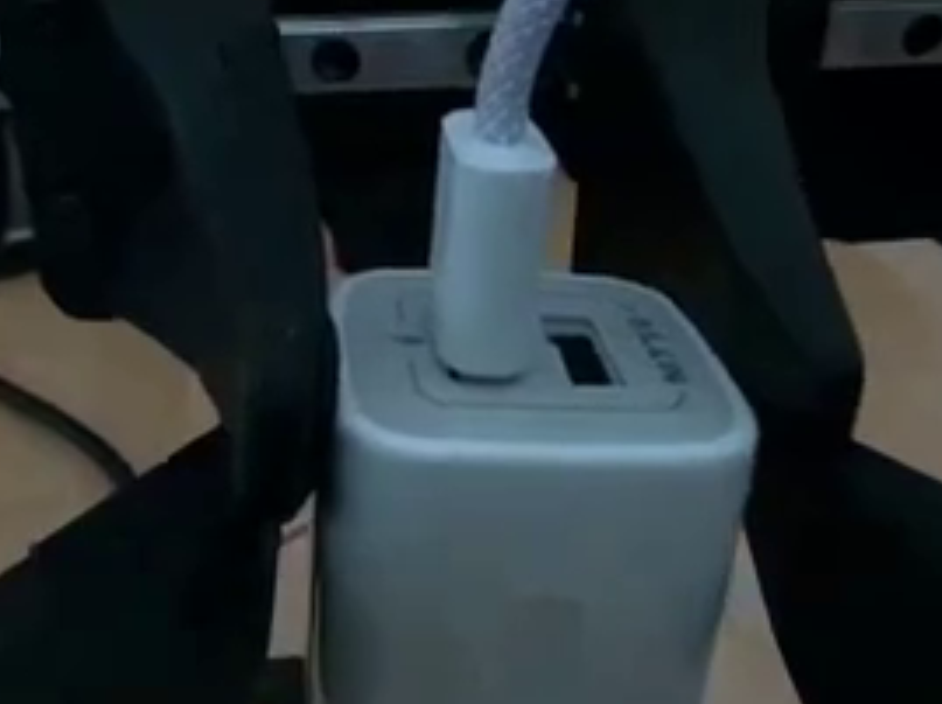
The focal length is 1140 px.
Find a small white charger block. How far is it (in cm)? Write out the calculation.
Pixel: (527, 509)
Edges: (315, 558), (728, 573)
Apparent size = sqrt((728 - 315)^2 + (573 - 558)^2) = 413 px
True size ≈ 3.1 cm
Depth = focal length * true size / apparent size = 1140 * 3.1 / 413 = 8.6 cm
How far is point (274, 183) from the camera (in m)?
0.097
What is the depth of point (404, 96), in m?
0.151
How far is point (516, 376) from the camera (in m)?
0.088
